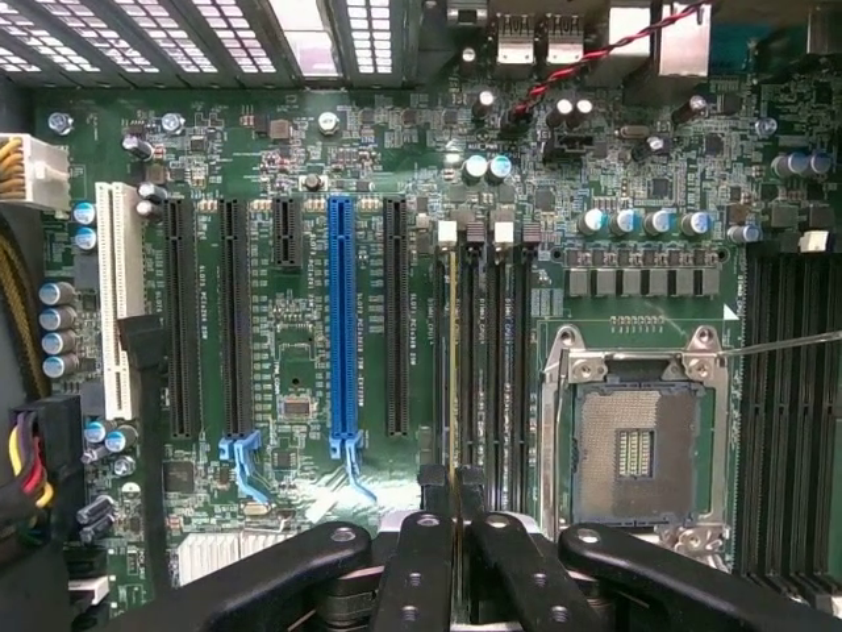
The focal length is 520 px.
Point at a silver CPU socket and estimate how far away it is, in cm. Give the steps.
Location: (638, 441)
Edge pixels: (538, 431), (728, 431)
Size in pixels = 728 - 538 = 190 px
True size: about 7.8 cm
Depth = focal length * true size / size in pixels = 520 * 7.8 / 190 = 21.3 cm
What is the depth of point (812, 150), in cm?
20.3
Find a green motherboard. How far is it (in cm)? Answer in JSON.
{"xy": [304, 342], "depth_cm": 20.2}
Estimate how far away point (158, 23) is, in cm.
14.7
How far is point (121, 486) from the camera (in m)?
0.204
